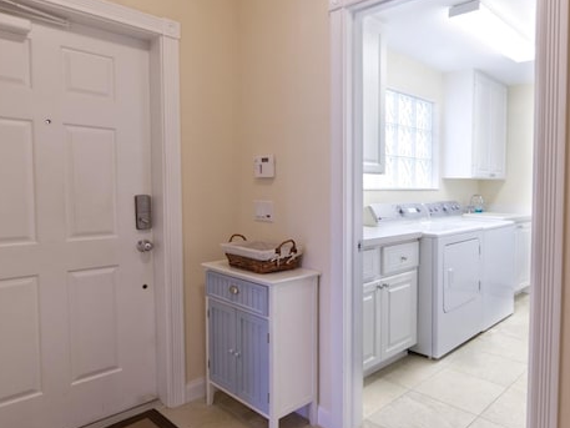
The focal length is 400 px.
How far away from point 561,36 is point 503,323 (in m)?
2.92

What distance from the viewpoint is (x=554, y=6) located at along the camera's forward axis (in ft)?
4.06

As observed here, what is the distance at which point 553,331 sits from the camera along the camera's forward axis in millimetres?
1276

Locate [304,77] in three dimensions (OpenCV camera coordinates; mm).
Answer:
(105, -691, 2049)

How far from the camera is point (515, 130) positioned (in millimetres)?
4480

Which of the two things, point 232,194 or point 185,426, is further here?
point 232,194

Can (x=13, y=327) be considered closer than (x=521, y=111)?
Yes

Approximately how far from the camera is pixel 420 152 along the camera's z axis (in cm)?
395

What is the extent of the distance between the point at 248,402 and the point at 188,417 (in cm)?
40

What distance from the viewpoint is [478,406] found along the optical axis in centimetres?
216

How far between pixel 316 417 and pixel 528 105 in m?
4.12

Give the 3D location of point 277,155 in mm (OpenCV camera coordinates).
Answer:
(-38, -324, 2231)

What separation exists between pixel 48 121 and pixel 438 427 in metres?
2.39

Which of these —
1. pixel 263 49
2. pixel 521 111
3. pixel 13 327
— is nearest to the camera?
pixel 13 327

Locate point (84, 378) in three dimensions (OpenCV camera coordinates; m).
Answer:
(-1.01, 0.83, 2.05)

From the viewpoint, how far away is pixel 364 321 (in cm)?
234

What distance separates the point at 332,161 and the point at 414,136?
7.45 ft

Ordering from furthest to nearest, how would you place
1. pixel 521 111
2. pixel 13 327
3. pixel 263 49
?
pixel 521 111, pixel 263 49, pixel 13 327

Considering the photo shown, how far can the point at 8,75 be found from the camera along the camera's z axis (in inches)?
70.9

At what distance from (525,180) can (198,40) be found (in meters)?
3.87

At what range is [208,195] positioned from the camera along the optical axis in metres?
2.37

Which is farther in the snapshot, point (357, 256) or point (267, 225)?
point (267, 225)

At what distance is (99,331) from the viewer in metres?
2.09
